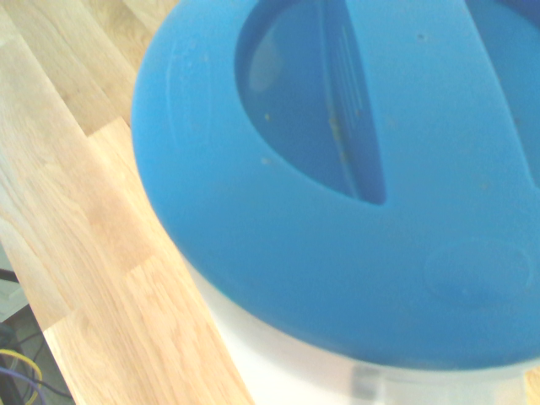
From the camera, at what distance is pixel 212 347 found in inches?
20.07

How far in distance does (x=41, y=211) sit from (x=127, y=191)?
108 mm

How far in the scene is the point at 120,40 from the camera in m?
0.71

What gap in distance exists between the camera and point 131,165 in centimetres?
62.0

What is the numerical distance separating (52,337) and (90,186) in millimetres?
178

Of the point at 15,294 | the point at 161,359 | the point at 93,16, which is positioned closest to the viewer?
the point at 161,359

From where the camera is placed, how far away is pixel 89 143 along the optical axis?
2.120 ft

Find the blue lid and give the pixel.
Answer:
[337, 279]

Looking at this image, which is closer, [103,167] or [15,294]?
[103,167]

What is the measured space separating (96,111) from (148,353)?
32.3 centimetres

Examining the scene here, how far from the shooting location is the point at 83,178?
62.5 centimetres

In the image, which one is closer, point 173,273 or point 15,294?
point 173,273

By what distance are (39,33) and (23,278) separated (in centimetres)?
37.2

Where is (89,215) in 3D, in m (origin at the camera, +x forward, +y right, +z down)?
(0.600, -0.211, 0.021)

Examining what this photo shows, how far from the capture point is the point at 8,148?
26.20 inches

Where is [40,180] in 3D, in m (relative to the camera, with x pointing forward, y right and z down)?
(0.635, -0.284, -0.021)

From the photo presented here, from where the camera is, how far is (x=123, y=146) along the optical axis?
634 mm

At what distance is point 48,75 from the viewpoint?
708 mm
